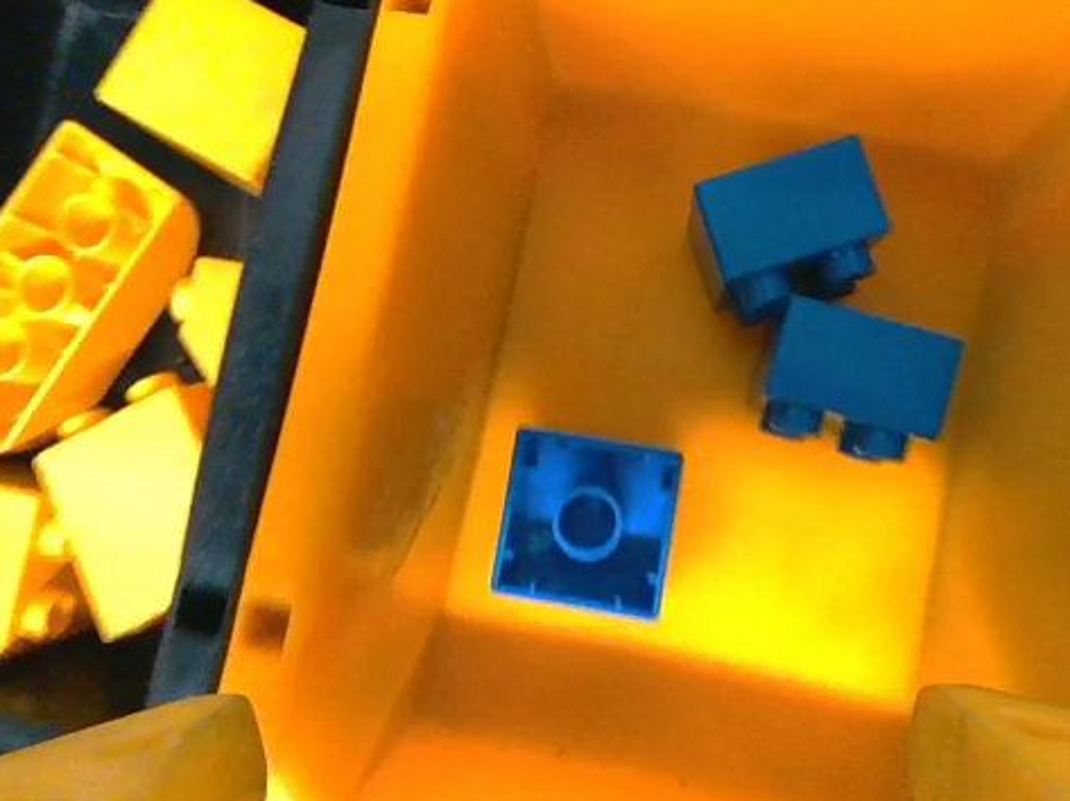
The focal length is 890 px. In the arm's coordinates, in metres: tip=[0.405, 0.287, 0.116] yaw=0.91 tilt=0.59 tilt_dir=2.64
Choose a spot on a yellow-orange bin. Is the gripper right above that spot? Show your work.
Yellow-orange bin: pixel (1046, 35)
Going straight down, the gripper lands at: (631, 627)
Offset right in the image ≈ 0.071 m
Offset up in the image ≈ 0.097 m
Image right, in the arm's axes = (cos(yaw), sin(yaw)) = (cos(0.91), sin(0.91)) = (0.614, 0.790)
Image up, in the arm's axes = (-sin(yaw), cos(yaw)) = (-0.790, 0.614)
Move = offset right × image right + offset up × image up = 0.071 × (0.614, 0.790) + 0.097 × (-0.790, 0.614) = (-0.033, 0.116) m
Target = tip + move = (0.405, 0.287) + (-0.033, 0.116) = (0.372, 0.403) m
Length of the move = √((-0.033)² + 0.116²) = 0.121 m
Lined up (within 0.02 m)? 0.121 ≥ 0.02, so no
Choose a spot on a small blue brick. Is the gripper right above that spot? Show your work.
Small blue brick: pixel (883, 374)
Going straight down, the gripper lands at: (631, 627)
Offset right in the image ≈ 0.046 m
Offset up in the image ≈ 0.046 m
Image right, in the arm's axes = (cos(yaw), sin(yaw)) = (cos(0.91), sin(0.91)) = (0.614, 0.790)
Image up, in the arm's axes = (-sin(yaw), cos(yaw)) = (-0.790, 0.614)
Move = offset right × image right + offset up × image up = 0.046 × (0.614, 0.790) + 0.046 × (-0.790, 0.614) = (-0.008, 0.065) m
Target = tip + move = (0.405, 0.287) + (-0.008, 0.065) = (0.397, 0.352) m
Length of the move = √((-0.008)² + 0.065²) = 0.065 m
Lined up (within 0.02 m)? 0.065 ≥ 0.02, so no
